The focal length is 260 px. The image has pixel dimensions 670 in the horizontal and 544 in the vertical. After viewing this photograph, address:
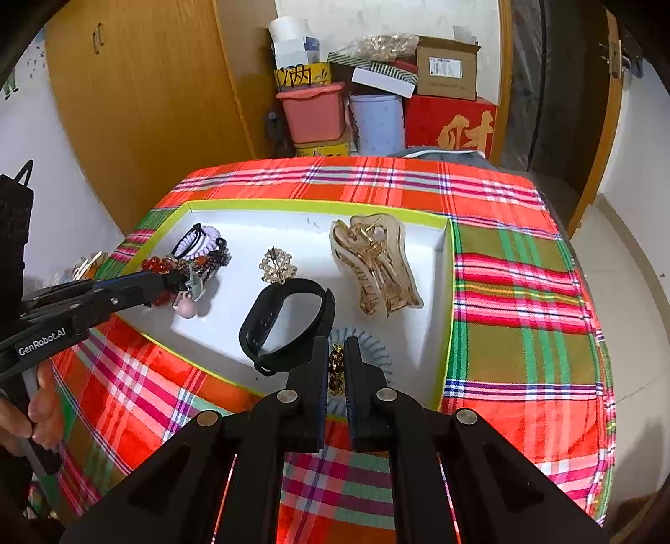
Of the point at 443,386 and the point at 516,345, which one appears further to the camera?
the point at 516,345

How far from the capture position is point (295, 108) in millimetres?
718

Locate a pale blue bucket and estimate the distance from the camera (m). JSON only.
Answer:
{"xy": [377, 121], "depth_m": 0.781}

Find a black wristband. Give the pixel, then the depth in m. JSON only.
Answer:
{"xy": [289, 318], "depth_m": 0.177}

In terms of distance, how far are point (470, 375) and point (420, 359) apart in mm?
35

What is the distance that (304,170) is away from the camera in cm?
32.0

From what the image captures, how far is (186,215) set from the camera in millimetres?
260

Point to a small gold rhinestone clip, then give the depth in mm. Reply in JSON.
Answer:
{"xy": [279, 266], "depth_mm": 207}

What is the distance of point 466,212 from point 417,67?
0.823 metres

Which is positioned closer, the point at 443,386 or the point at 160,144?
the point at 443,386

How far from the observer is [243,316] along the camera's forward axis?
183 millimetres

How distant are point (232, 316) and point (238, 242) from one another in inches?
3.31

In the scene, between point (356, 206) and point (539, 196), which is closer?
point (356, 206)

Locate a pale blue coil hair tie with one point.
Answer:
(377, 356)

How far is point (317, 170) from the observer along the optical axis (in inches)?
12.43

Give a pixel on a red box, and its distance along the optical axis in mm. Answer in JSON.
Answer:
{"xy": [452, 126], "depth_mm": 812}

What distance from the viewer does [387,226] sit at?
0.520 feet

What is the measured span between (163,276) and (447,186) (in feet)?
0.975

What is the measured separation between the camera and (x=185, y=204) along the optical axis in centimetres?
25.5

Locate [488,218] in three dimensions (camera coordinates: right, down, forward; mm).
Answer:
(155, -62, 219)

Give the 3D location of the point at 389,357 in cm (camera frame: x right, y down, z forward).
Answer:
(3.4, 4.6, 15.0)

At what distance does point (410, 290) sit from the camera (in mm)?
143

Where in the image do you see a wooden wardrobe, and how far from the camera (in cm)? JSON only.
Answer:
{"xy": [147, 105], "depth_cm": 46.3}
